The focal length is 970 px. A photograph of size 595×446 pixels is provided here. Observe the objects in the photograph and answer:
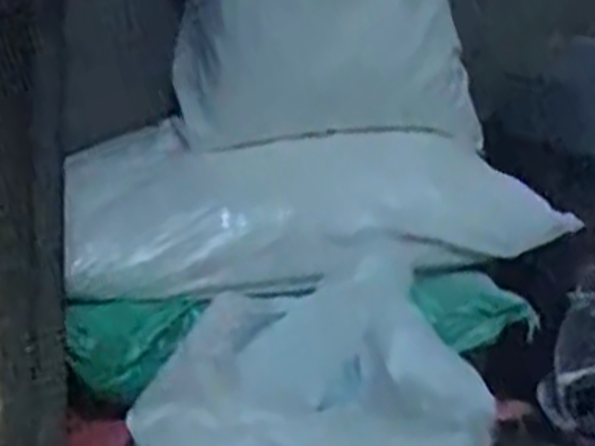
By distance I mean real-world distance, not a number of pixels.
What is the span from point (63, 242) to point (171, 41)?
0.267 meters

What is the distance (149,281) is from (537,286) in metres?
0.605

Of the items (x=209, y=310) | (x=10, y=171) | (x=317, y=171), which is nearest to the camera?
(x=10, y=171)

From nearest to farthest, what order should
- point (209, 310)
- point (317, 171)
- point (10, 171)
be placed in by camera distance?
1. point (10, 171)
2. point (209, 310)
3. point (317, 171)

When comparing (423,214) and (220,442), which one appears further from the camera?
(423,214)

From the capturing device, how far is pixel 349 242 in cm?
113.4

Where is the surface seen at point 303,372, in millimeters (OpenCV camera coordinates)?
(7, 167, 1082)

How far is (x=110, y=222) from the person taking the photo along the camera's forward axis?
1081 mm

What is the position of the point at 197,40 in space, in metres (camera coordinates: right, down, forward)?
(-0.116, -0.211, 1.110)

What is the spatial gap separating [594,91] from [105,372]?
109.4 cm

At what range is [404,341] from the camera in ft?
3.522

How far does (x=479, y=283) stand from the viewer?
1.201 metres

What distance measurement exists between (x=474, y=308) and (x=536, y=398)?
20.1 centimetres

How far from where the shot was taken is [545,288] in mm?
1406

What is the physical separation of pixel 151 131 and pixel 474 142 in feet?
1.382

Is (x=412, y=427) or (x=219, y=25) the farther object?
(x=219, y=25)

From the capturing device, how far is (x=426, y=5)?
49.32 inches

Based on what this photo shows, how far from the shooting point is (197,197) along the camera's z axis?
1117 mm

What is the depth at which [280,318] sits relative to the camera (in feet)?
3.531

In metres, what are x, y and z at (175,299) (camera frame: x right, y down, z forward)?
(-0.134, 0.083, 1.059)

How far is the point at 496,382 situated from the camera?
130.0cm

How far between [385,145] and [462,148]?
104mm

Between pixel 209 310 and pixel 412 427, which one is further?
pixel 209 310
